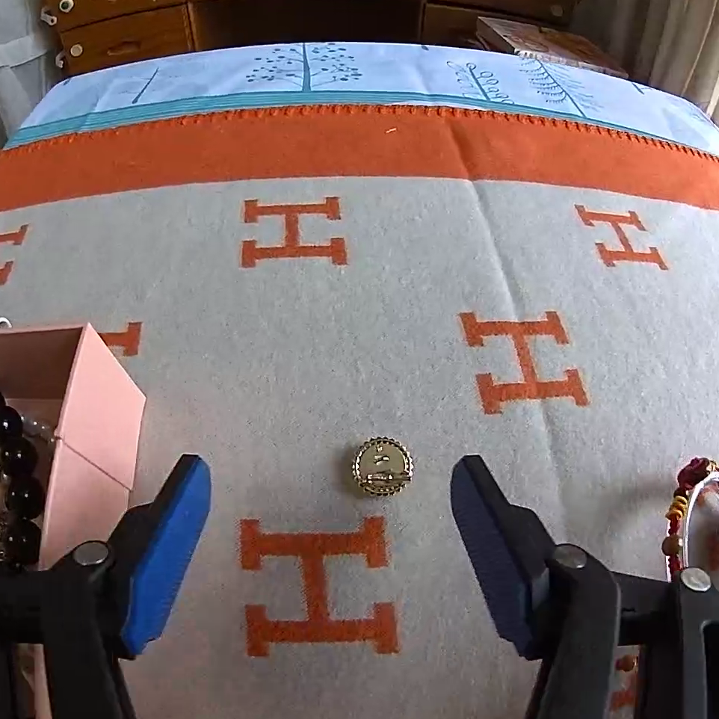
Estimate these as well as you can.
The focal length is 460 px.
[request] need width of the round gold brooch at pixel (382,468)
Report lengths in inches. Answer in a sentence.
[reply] To grasp the round gold brooch at pixel (382,468), the gripper must open about 0.8 inches.
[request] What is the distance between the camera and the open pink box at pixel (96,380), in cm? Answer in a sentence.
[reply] The open pink box at pixel (96,380) lies at roughly 12.3 centimeters from the camera.
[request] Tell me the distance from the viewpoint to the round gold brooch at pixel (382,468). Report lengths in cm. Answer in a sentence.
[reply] The range from the camera to the round gold brooch at pixel (382,468) is 14.4 centimeters.
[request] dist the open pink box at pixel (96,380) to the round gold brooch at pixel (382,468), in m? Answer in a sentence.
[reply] The round gold brooch at pixel (382,468) lies at a distance from the open pink box at pixel (96,380) of about 0.092 meters.
